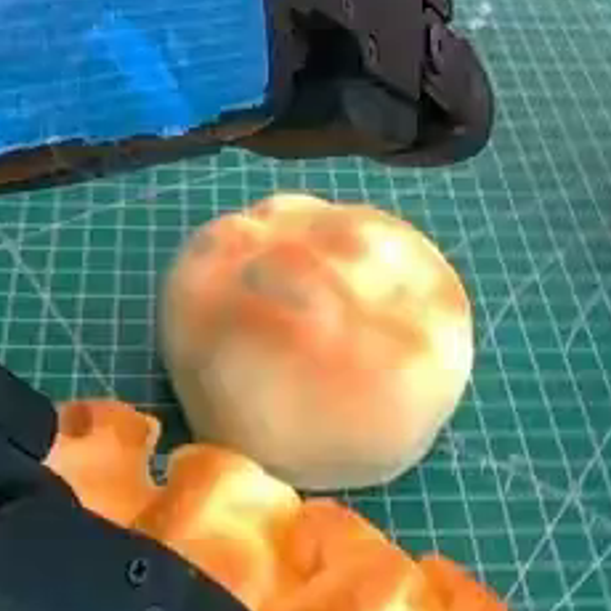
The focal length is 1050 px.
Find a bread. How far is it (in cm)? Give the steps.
Location: (317, 322)
Edges: (173, 265), (456, 406)
Apparent size = √((456 − 173)² + (406 − 265)²) = 316 px
Physical size ≈ 7.4 cm
Distance = focal length × physical size / apparent size = 1050 × 7.4 / 316 = 24.6 cm
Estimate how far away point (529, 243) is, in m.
0.33
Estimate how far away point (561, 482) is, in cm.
26.2
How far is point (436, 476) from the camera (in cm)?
26.0
